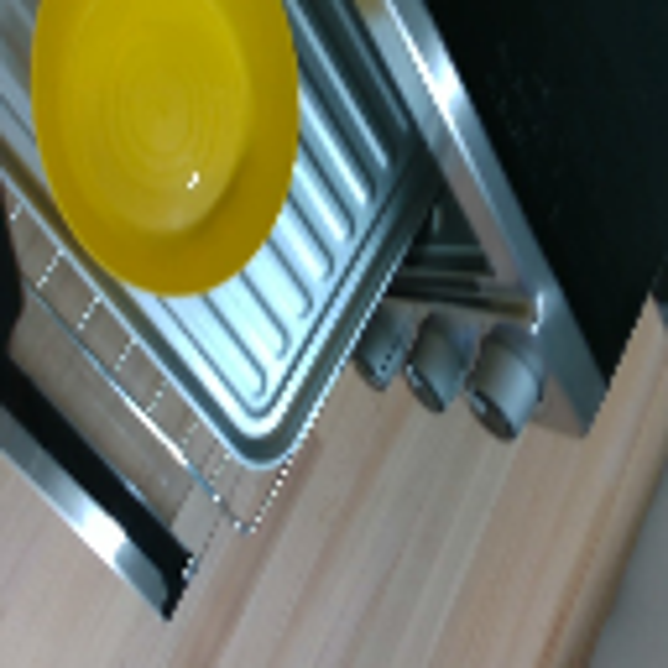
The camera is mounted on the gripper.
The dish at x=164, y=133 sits 34.0 cm from the camera.
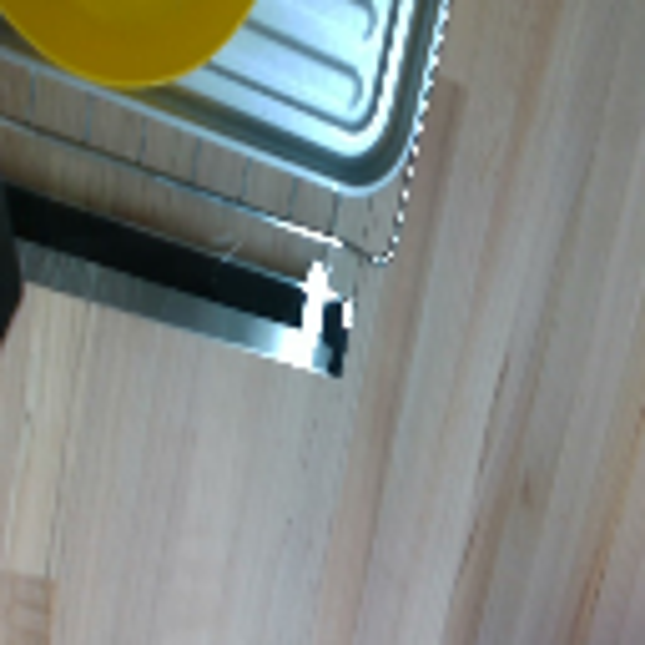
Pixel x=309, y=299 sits 35.9 cm from the camera.
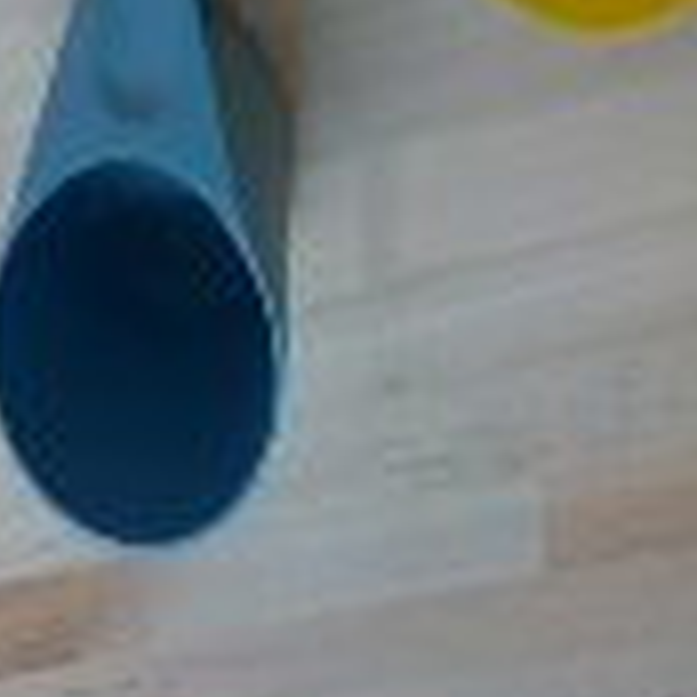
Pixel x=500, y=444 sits 37.8 cm from the camera.
